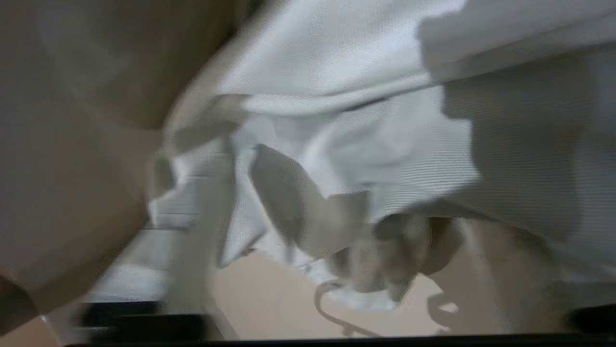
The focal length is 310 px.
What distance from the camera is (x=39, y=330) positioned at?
0.378m

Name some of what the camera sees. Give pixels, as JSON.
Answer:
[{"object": "light grey garment", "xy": [360, 121]}]

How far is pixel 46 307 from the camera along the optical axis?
1.243 ft
